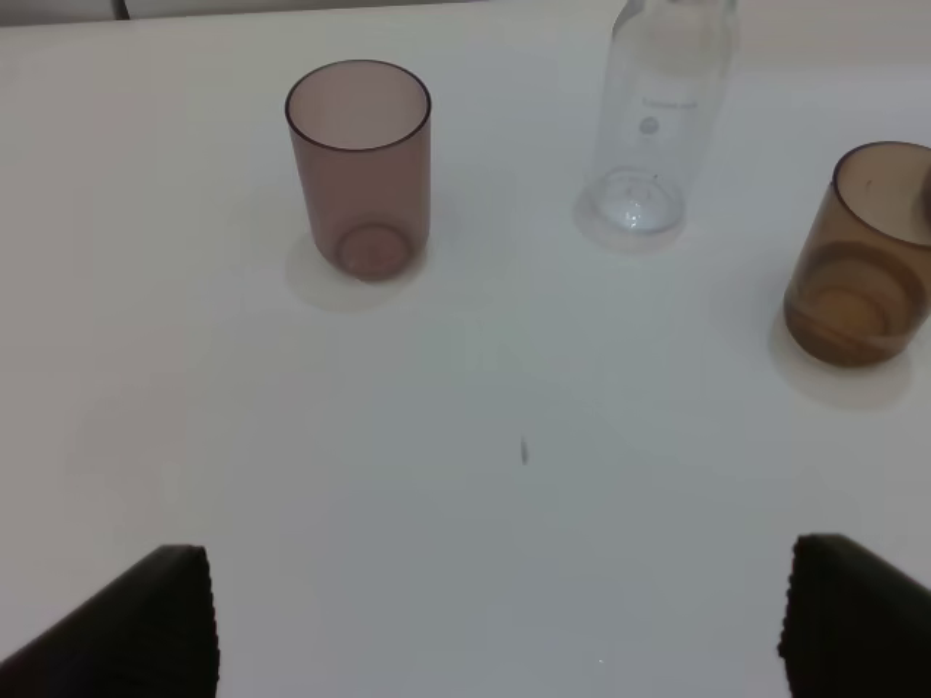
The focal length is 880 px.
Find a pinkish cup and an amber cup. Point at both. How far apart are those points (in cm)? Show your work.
Pinkish cup: pixel (361, 169), depth ≈ 40.2 cm
Amber cup: pixel (864, 255), depth ≈ 37.9 cm
Difference in the image plane ≈ 22.0 cm
Depth difference = 40.2 − 37.9 = 2.3 cm
Straight-line distance = √(difference in the image plane² + depth difference²) = √(22.0² + 2.3²) = 22.1 cm
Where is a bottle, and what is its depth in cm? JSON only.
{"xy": [655, 131], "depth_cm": 44.4}
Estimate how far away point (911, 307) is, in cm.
39.0
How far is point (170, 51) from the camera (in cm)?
60.4
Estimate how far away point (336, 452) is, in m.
0.40
